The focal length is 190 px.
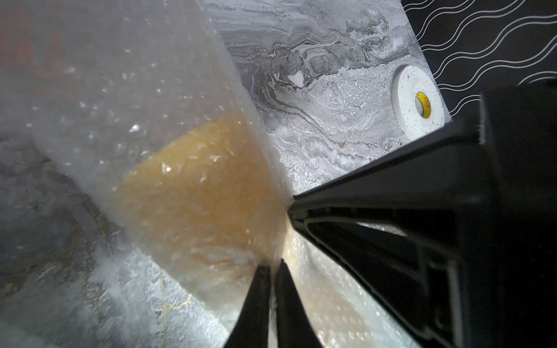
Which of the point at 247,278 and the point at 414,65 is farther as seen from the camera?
the point at 414,65

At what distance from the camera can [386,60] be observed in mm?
302

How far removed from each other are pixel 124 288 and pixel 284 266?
121mm

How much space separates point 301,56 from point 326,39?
0.053 metres

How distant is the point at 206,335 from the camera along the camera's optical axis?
15.0cm

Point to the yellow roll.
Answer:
[196, 187]

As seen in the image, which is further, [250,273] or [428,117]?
[428,117]

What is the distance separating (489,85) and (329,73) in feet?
1.111

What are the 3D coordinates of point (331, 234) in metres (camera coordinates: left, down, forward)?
(-0.030, 0.034, 0.105)

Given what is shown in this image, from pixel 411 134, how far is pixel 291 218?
0.912 feet

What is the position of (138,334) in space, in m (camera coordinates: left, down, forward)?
(0.093, 0.108, 0.133)

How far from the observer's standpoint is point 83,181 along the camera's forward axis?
0.428ft

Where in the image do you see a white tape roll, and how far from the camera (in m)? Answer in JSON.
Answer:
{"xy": [417, 99], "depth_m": 0.321}

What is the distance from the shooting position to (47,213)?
122 millimetres

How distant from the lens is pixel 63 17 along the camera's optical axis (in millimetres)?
136

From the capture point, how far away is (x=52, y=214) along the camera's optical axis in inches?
4.84

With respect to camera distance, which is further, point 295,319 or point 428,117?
point 428,117

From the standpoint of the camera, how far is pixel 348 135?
245 mm

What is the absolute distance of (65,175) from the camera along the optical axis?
12.7 cm
